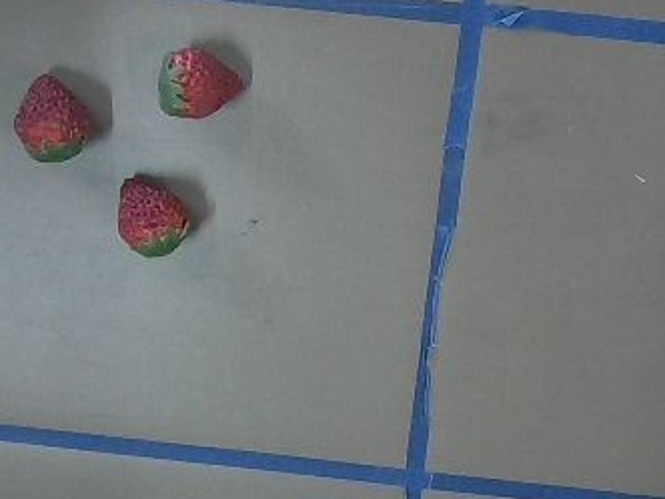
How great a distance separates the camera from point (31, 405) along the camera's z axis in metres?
0.495

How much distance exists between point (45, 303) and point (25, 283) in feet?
0.045

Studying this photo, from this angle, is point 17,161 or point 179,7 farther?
point 17,161

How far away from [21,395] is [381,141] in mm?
229

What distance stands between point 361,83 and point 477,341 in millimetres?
139

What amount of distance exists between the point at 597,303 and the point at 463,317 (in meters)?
0.065

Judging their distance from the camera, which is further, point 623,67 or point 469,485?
point 469,485

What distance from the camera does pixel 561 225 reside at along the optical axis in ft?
1.431

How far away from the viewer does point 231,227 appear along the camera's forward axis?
17.91 inches

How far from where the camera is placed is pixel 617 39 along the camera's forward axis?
40.7 cm

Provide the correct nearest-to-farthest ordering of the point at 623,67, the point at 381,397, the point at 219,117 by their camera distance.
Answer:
the point at 623,67, the point at 219,117, the point at 381,397

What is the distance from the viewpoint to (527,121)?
42.3 cm

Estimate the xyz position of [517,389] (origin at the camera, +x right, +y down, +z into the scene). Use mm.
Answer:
(93, 70, 464)

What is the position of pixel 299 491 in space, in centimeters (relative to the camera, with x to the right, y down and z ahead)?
(-1.7, 12.6, 49.5)

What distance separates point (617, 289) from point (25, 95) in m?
0.297

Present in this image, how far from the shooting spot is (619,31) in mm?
405

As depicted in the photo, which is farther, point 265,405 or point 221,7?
point 265,405

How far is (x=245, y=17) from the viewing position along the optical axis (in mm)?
423

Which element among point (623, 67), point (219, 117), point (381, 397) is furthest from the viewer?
point (381, 397)

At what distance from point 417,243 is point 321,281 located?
5.1 centimetres

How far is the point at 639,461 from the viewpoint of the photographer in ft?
1.540

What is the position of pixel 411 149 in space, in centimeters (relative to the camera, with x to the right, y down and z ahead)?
(3.7, -4.7, 43.3)

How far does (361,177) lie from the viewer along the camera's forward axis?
0.440 meters
